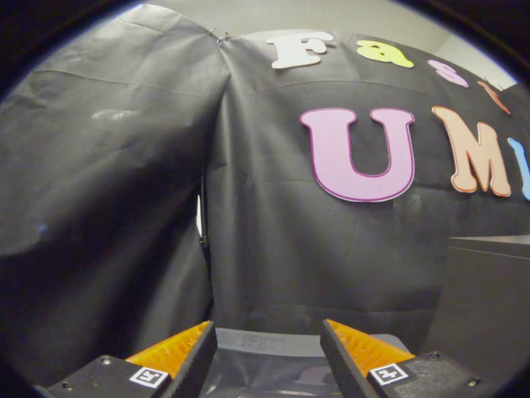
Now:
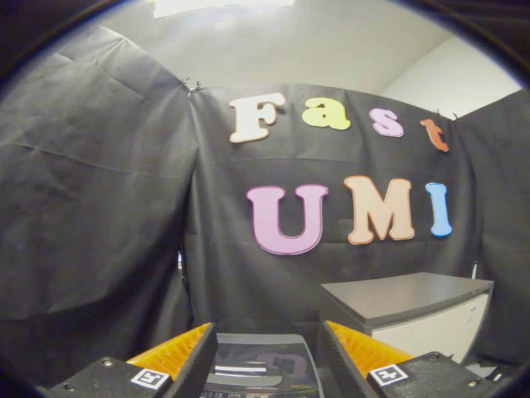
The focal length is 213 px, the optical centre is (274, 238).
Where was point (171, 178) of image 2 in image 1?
[189, 94]
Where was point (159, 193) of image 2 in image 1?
[170, 111]
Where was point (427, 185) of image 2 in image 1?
[508, 140]
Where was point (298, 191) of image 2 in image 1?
[375, 114]
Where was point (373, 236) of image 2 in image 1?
[476, 185]
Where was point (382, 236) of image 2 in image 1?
[484, 187]
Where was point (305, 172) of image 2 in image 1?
[377, 98]
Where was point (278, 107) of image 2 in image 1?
[326, 42]
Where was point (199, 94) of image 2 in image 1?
[229, 41]
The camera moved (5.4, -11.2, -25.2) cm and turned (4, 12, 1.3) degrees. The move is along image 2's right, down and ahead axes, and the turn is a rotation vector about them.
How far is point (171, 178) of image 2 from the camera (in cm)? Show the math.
Same point in image 1: (189, 94)
Lens distortion: too large to triangulate
Estimated depth ≈ 56.2 cm
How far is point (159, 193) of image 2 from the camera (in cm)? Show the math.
Same point in image 1: (170, 111)
Lens distortion: too large to triangulate
Estimated depth ≈ 52.4 cm
